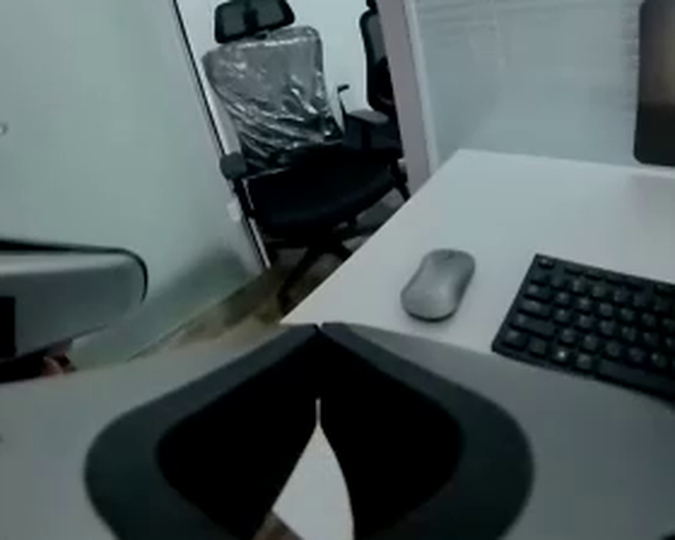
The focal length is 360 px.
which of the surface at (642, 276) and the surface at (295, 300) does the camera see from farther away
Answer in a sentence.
The surface at (295, 300) sits farther back.
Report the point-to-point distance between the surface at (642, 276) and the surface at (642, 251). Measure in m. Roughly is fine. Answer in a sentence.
The distance is about 0.04 meters.
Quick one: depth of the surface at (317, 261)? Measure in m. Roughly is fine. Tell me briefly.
About 1.73 meters.
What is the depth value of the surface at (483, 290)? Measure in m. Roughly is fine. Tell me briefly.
Close to 0.39 meters.
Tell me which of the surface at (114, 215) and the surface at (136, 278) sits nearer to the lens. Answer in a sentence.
The surface at (136, 278) is nearer the lens.
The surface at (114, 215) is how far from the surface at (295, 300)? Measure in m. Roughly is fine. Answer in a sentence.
The distance is about 0.79 meters.
